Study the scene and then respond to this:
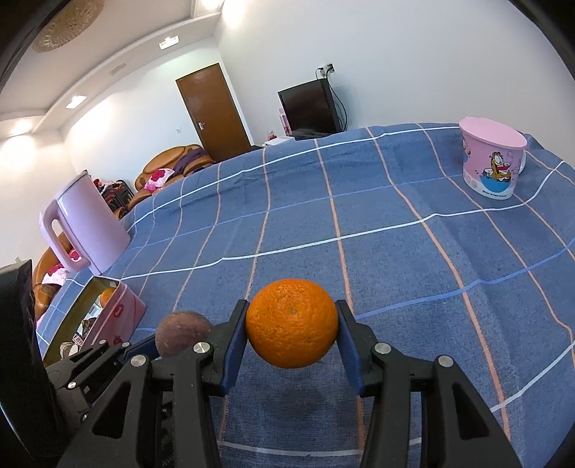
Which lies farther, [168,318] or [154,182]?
[154,182]

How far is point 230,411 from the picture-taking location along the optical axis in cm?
11.6

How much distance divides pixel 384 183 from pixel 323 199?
0.291ft

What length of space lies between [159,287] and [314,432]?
9.67 inches

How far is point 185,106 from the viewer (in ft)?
10.25

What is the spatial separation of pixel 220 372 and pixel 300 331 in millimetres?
38

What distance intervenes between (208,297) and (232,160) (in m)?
0.26

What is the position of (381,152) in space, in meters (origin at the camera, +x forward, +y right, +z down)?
(0.280, 0.133, -0.139)

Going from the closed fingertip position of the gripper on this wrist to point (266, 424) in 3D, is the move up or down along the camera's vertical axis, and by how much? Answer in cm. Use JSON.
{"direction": "down", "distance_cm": 7.4}

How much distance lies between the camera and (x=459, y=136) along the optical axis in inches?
9.35

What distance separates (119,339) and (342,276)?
0.25 metres

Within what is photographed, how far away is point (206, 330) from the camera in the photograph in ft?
0.45

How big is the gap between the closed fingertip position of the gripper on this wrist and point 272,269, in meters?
0.09

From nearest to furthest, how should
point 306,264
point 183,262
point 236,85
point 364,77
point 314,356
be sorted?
point 314,356 → point 306,264 → point 183,262 → point 364,77 → point 236,85

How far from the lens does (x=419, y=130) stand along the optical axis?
26.4 centimetres

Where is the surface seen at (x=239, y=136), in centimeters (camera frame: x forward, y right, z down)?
(387.4, -99.5, -217.0)

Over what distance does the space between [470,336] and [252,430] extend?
153 mm

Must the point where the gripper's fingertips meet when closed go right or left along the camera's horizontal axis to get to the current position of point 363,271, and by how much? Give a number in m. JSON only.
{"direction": "right", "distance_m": 0.060}

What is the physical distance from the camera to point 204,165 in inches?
116.72

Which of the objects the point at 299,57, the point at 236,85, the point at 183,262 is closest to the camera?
the point at 183,262

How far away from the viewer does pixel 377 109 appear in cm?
108.2

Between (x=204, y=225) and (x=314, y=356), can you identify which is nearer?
(x=314, y=356)

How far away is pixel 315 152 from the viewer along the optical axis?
0.31 meters

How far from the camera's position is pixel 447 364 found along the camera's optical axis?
5.6cm

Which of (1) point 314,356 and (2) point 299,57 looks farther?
(2) point 299,57

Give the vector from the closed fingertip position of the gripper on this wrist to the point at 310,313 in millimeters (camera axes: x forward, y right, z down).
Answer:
(-36, 8, -8)

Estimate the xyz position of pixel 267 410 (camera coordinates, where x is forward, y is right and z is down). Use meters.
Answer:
(0.112, -0.014, 0.103)
